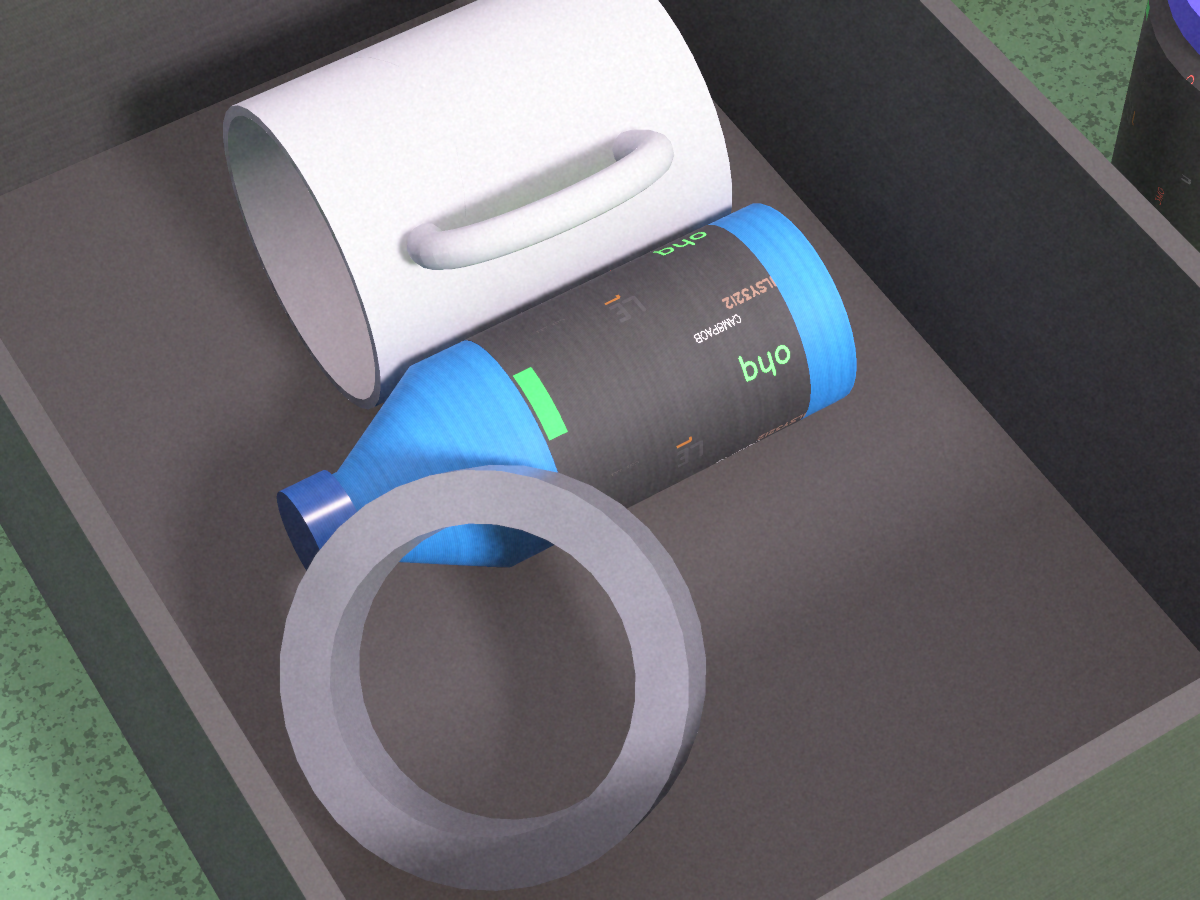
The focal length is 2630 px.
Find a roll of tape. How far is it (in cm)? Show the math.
Location: (349, 734)
Edges: (292, 744), (695, 609)
Size in pixels = sqrt((695 - 292)**2 + (744 - 609)**2) = 425 px
Physical size ~ 10.4 cm
Distance = focal length * physical size / size in pixels = 2630 * 10.4 / 425 = 64.4 cm
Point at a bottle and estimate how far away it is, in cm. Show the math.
Location: (607, 385)
Edges: (292, 544), (835, 286)
Size in pixels = sqrt((835 - 292)**2 + (544 - 286)**2) = 601 px
Physical size ~ 15.9 cm
Distance = focal length * physical size / size in pixels = 2630 * 15.9 / 601 = 69.6 cm
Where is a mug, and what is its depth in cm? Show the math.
Location: (458, 169)
Edges: (417, 26), (540, 302)
Size in pixels = sqrt((540 - 417)**2 + (302 - 26)**2) = 302 px
Physical size ~ 8.2 cm
Distance = focal length * physical size / size in pixels = 2630 * 8.2 / 302 = 71.4 cm
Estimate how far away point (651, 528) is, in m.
0.721
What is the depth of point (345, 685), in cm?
65.3
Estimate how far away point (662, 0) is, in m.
0.817
